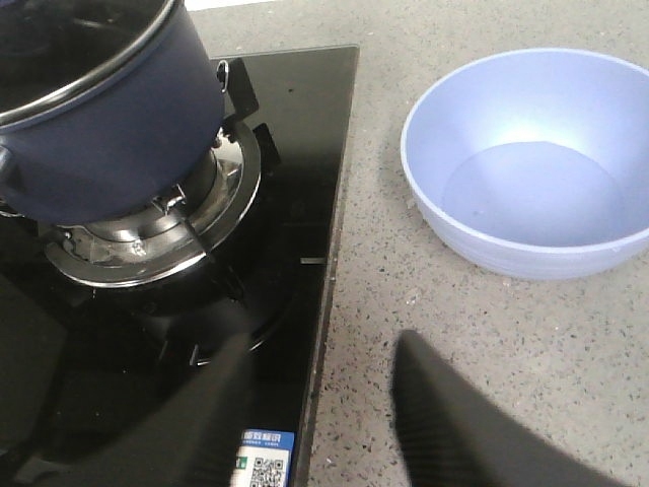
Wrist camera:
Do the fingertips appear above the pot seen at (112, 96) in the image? No.
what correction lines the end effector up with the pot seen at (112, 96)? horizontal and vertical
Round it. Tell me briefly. Move 10 centimetres left and 5 centimetres up to align with the pot seen at (112, 96).
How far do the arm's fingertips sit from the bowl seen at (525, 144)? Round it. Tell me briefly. Distance is 28 centimetres.
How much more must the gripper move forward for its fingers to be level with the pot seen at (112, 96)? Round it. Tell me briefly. Approx. 16 centimetres.
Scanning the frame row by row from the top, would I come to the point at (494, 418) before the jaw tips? No.
